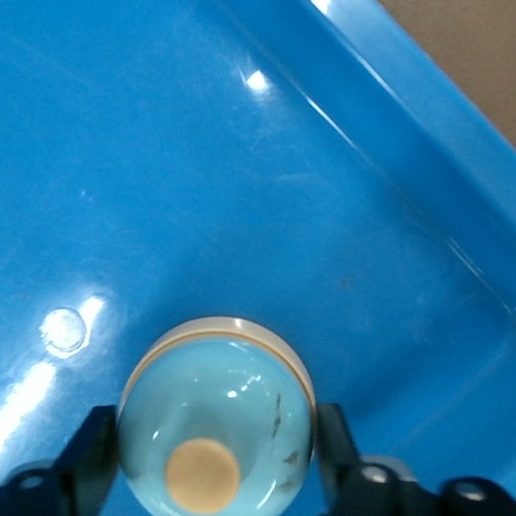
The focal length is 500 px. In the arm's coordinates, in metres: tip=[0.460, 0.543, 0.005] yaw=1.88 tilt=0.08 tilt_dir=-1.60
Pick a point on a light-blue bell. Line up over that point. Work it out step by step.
Light-blue bell: at (216, 427)
Where the gripper would land: (215, 424)
Gap right in the picture ≈ 0.005 m
Gap up in the picture ≈ 0.014 m
Picture right, in the arm's axes = (cos(yaw), sin(yaw)) = (cos(1.88), sin(1.88)) = (-0.304, 0.953)
Picture up, in the arm's axes = (-sin(yaw), cos(yaw)) = (-0.953, -0.304)
Move = gap right × picture right + gap up × picture up = 0.005 × (-0.304, 0.953) + 0.014 × (-0.953, -0.304) = (-0.015, 0.001) m
Target = tip + move = (0.460, 0.543) + (-0.015, 0.001) = (0.445, 0.544) m
Length of the move = √((-0.015)² + 0.001²) = 0.015 m
Lined up before the move (within 0.02 m)? 0.015 < 0.02, so yes
